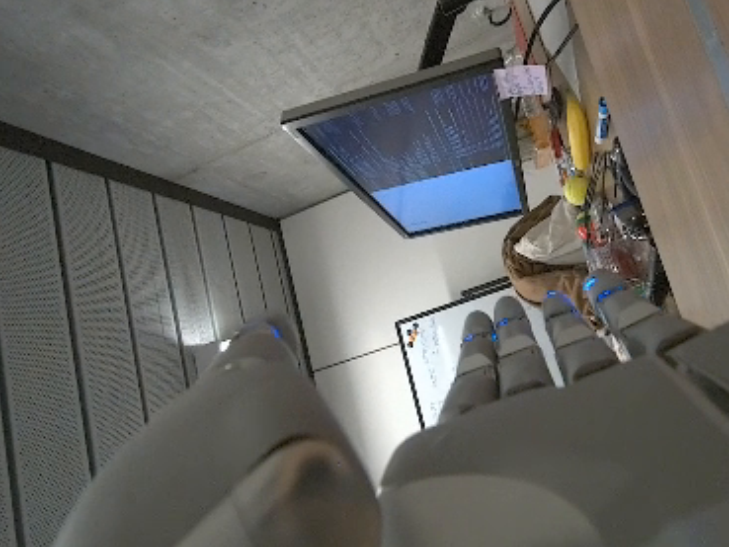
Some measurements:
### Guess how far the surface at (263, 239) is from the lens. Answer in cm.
261.0

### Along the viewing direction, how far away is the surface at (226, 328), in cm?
215.0

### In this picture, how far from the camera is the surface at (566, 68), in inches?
33.8

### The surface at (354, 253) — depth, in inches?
102.9

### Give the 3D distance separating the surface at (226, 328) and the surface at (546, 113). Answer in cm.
161.6

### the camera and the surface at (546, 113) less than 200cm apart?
yes

